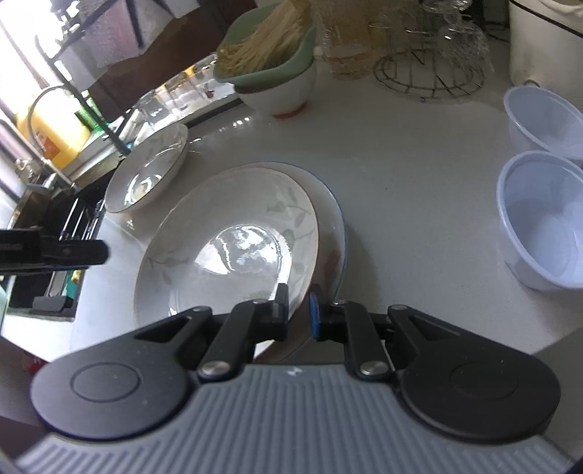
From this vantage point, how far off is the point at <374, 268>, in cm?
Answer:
Approximately 21.3 cm.
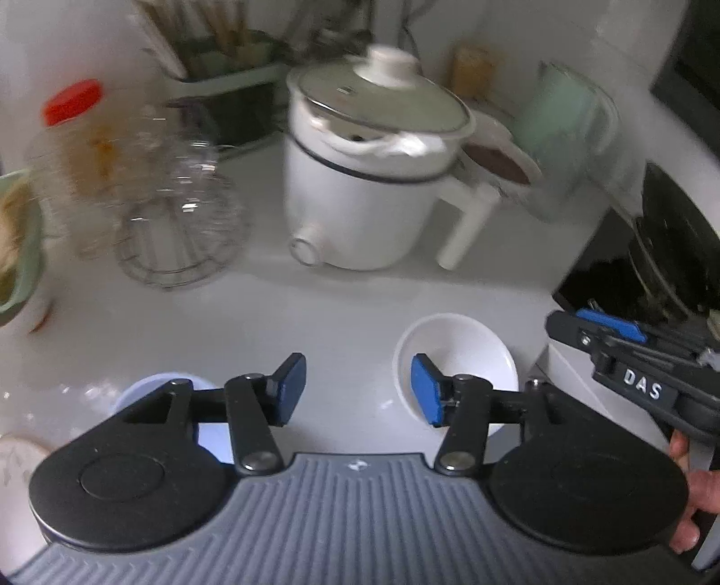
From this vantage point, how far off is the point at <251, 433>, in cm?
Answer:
Approximately 7.0 cm.
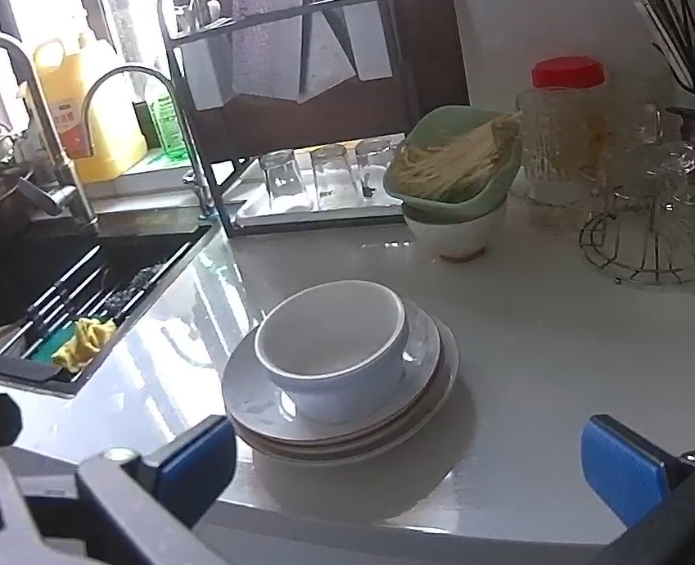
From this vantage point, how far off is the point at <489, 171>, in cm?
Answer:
Approximately 57.4 cm.
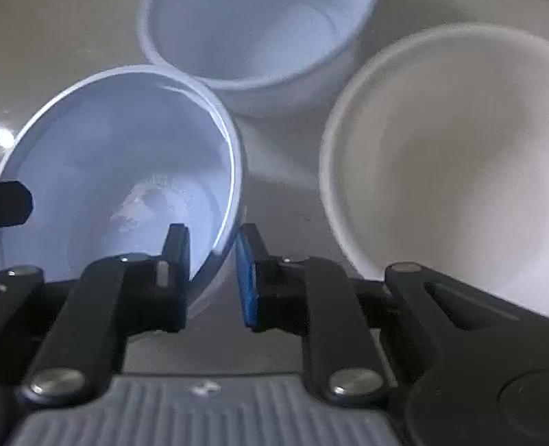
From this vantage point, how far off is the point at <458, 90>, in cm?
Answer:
Approximately 20.0 cm.
